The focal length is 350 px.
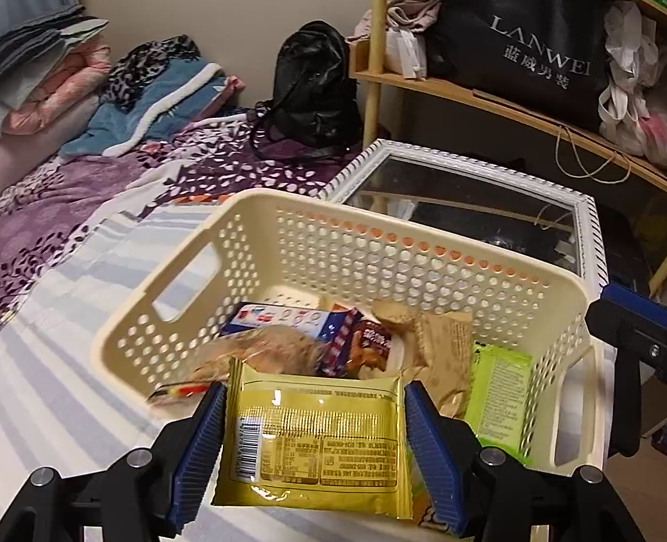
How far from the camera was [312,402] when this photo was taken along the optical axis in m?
0.111

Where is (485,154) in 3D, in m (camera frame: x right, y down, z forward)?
(0.407, -0.316, 0.849)

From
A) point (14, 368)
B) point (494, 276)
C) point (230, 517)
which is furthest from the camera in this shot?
point (14, 368)

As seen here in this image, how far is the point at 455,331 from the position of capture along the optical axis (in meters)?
0.223

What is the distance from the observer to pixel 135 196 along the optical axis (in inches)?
26.27

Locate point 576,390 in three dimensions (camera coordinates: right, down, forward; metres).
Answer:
(0.220, 0.101, 0.249)

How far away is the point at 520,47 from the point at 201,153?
73.7cm

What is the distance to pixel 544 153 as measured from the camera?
76.2 centimetres

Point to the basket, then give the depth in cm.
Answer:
[260, 244], 31.2 cm

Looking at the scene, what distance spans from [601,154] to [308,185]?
22.07 inches

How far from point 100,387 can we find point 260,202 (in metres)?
0.226

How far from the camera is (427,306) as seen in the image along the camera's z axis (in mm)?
280

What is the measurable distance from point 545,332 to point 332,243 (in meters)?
0.185

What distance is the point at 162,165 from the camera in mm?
738

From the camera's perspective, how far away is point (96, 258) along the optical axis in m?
0.521

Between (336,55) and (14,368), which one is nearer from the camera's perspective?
(14,368)

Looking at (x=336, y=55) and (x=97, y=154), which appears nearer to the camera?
(x=336, y=55)

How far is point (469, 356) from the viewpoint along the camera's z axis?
0.214 m
